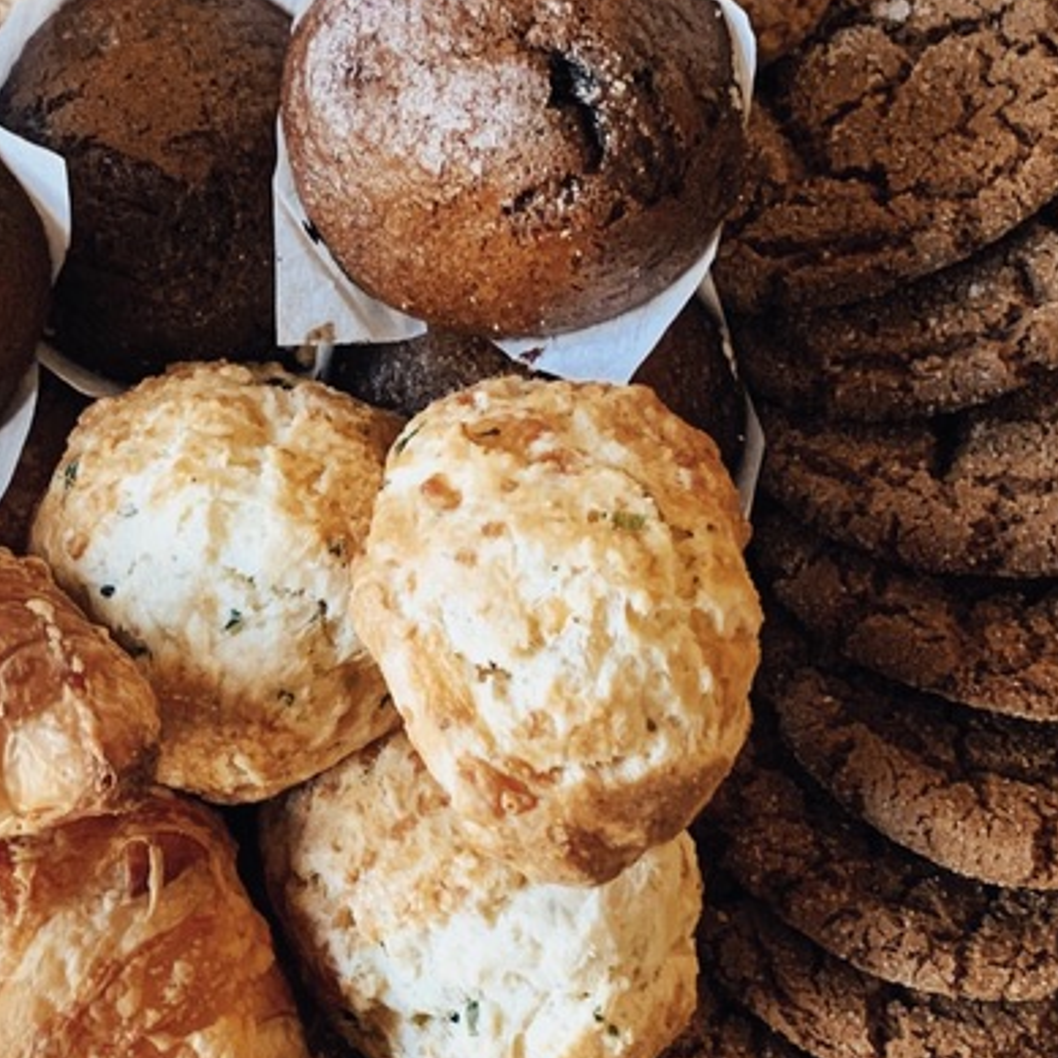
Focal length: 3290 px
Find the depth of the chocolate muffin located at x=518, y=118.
About 21 inches from the camera.

